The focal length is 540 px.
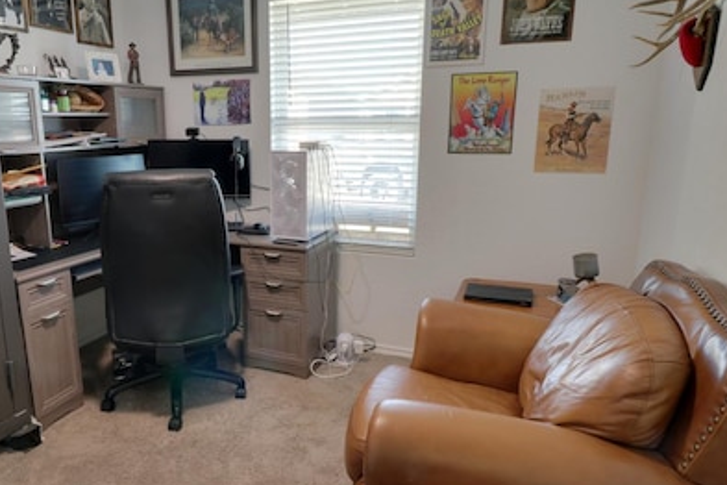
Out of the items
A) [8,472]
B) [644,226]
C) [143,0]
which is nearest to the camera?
[8,472]

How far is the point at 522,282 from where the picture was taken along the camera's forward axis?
2980mm

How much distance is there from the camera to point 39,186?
2400 millimetres

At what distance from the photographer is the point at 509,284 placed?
2739 mm

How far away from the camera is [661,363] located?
125 centimetres

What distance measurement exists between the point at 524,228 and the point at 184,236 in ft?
5.78

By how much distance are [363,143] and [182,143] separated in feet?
3.51

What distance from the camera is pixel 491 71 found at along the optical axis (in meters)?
2.89

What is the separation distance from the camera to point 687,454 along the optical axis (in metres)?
1.16

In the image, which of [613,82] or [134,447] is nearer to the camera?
[134,447]

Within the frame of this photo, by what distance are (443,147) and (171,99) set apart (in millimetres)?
1747

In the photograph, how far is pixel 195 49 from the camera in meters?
3.27

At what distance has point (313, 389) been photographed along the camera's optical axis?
9.19 feet

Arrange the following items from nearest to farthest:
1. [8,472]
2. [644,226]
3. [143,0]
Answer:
[8,472]
[644,226]
[143,0]

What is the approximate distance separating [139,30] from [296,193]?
1641mm

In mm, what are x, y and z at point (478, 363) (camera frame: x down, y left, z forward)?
(416, -379, 1935)

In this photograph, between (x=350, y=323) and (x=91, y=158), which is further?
(x=350, y=323)

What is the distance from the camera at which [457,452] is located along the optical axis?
1.17 metres

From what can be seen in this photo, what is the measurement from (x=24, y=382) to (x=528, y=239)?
251 centimetres

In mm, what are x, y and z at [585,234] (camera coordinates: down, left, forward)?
(-39, -1084, 2930)

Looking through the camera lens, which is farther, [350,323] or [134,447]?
[350,323]

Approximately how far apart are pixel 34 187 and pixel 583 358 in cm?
235

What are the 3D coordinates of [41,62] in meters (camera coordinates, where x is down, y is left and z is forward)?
(-1.01, 1.79, 2.81)
